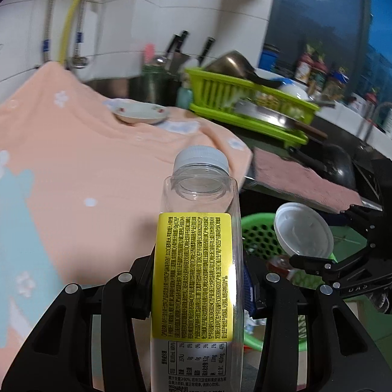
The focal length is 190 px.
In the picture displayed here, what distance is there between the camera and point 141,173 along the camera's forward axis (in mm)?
332

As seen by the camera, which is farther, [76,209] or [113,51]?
[113,51]

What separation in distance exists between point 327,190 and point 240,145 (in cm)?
26.5

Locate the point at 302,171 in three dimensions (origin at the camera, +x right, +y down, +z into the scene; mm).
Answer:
(291, -67, 445)

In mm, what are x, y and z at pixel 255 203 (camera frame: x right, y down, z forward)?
(138, 17, 418)

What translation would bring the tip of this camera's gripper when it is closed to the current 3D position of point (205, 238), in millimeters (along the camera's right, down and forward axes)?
(3, -14, -45)

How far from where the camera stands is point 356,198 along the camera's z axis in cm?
40.1

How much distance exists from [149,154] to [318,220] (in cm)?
33.2

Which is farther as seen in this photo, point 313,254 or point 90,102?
point 90,102

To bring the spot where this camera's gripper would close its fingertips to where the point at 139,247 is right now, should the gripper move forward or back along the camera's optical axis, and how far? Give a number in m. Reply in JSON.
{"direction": "forward", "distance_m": 0.094}

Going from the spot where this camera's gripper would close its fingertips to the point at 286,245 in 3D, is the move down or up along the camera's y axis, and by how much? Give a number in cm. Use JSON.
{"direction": "down", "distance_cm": 2.0}

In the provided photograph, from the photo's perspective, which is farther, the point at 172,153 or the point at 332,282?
the point at 172,153

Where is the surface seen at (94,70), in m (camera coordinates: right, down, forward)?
(-0.419, -0.514, 0.549)

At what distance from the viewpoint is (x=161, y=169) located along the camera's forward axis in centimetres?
34.7

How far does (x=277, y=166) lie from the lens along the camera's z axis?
437 mm

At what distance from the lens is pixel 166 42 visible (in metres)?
0.614

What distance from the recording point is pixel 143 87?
61.7 centimetres

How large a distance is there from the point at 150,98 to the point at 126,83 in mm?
112

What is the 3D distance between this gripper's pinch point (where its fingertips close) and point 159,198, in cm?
17.7

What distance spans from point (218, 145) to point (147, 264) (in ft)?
1.250

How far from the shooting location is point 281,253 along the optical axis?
391 millimetres

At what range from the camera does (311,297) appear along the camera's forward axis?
63 millimetres

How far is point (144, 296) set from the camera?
0.234 feet

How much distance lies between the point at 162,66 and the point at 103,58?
0.833 ft

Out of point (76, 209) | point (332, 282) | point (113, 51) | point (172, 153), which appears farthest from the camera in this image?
point (113, 51)

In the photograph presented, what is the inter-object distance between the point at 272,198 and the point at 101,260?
36.7 cm

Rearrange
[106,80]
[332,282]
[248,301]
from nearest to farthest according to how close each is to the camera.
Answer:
[248,301] < [332,282] < [106,80]
